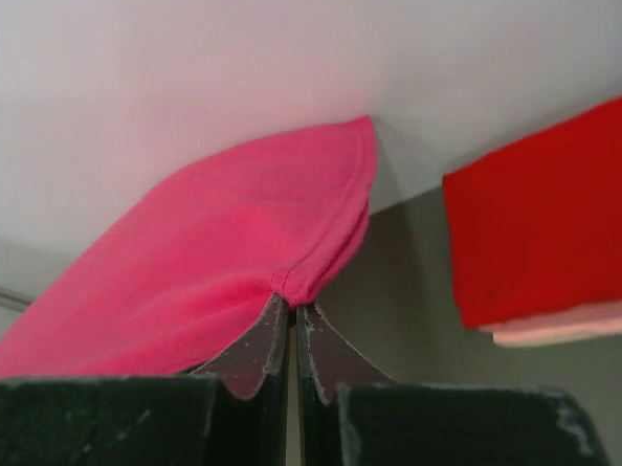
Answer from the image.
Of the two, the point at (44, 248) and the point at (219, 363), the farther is the point at (44, 248).
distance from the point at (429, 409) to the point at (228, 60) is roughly 47.8 cm
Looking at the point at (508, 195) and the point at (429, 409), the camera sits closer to the point at (429, 409).
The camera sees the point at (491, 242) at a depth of 45.5 cm.
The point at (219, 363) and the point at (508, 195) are 45.6 cm apart.
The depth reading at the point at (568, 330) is 41.5 cm.
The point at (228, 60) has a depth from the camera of 45.2 cm.
